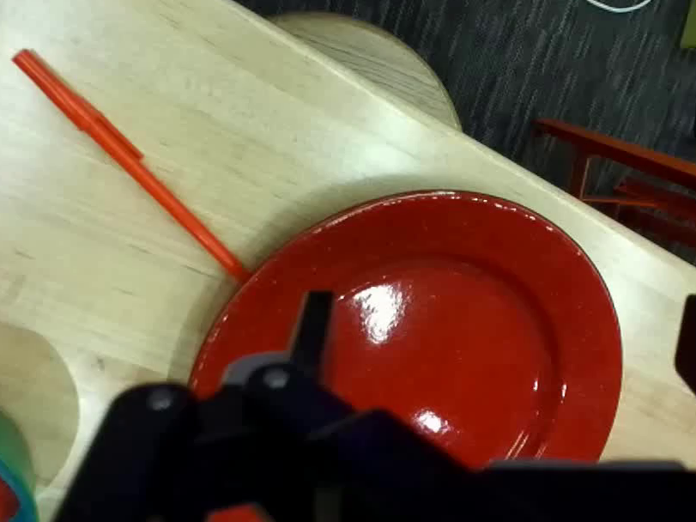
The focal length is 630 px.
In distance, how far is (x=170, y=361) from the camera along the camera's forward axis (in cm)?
33.3

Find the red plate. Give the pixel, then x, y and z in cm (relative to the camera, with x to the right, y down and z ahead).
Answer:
[581, 282], at (13.1, 1.2, 34.4)

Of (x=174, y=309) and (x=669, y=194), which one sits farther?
(x=669, y=194)

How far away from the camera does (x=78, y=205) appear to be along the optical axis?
0.303 meters

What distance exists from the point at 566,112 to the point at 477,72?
23.5cm

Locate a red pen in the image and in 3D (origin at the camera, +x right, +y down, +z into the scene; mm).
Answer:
(126,158), at (-101, -47, 295)

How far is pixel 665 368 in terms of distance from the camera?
0.412 m

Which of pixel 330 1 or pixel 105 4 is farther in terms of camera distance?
pixel 330 1

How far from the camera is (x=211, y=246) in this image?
31.5 centimetres

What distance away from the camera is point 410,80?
614 mm

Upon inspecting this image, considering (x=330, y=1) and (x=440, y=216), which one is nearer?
(x=440, y=216)

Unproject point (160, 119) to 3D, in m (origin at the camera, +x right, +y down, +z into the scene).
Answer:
(-0.087, -0.066, 0.299)

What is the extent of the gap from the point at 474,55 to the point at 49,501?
46.75 inches

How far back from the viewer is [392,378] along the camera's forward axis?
14.20 inches

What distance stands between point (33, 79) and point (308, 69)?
0.391ft

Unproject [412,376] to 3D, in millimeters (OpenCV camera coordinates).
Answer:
(37, 67, 363)

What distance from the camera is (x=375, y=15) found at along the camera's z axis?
1242 millimetres

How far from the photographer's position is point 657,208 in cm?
125.5

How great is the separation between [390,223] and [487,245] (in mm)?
58
